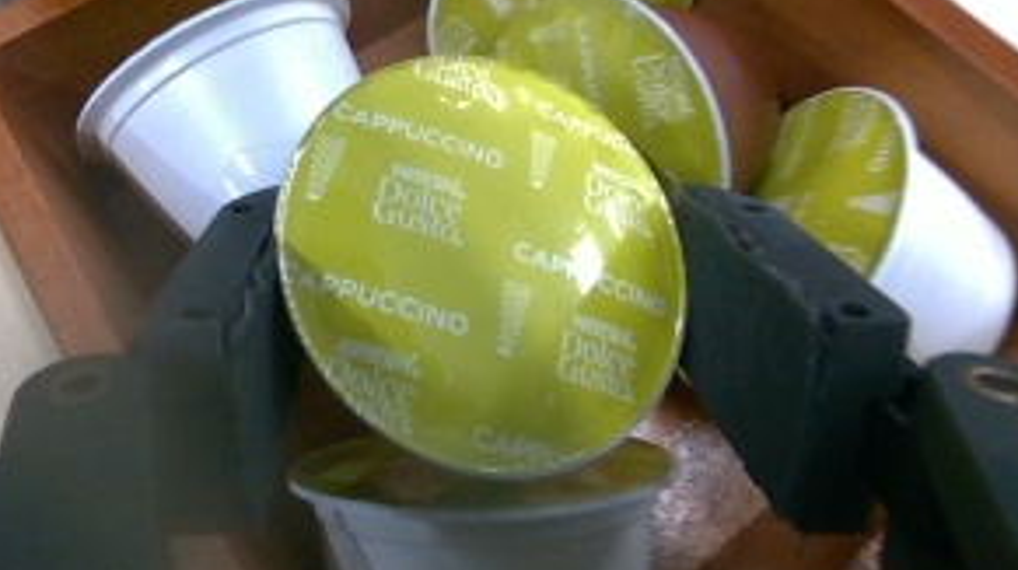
- the yellow-green lid at pixel [481, 257] physical width (mm): 44
